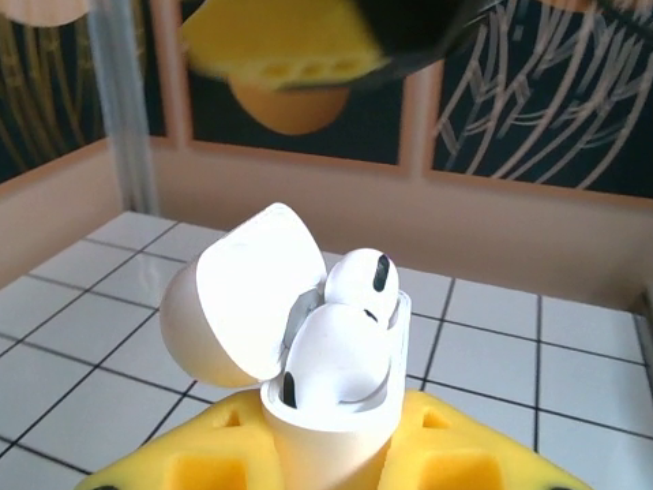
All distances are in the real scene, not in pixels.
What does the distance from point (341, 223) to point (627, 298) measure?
1.242 ft

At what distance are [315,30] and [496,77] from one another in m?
0.502

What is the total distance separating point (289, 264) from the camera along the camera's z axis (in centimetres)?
9.7

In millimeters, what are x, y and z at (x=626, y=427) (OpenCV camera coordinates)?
(257, 157, 470)

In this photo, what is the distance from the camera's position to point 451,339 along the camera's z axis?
569 millimetres

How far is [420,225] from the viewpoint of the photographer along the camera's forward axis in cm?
73.0

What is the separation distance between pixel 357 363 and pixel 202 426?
2.4 centimetres

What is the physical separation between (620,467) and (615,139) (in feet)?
1.158

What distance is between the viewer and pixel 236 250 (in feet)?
0.281

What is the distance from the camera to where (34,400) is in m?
0.477

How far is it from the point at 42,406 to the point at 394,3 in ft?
1.513

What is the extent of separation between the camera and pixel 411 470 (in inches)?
2.68

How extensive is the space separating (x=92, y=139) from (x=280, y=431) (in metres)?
0.779

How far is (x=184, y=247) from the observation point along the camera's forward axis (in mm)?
727

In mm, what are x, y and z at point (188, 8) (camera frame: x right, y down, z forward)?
(-182, -312, 698)

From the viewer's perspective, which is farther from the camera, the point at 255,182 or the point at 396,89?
the point at 255,182

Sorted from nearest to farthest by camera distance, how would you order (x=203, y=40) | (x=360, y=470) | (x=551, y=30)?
(x=360, y=470), (x=203, y=40), (x=551, y=30)

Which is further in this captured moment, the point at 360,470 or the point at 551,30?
the point at 551,30

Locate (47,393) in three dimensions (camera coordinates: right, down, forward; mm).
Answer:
(-256, 136, 486)

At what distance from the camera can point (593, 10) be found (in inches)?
21.95

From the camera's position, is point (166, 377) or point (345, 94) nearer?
point (166, 377)

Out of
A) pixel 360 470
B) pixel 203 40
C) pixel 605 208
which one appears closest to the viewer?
pixel 360 470

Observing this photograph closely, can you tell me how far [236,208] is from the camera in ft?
2.672
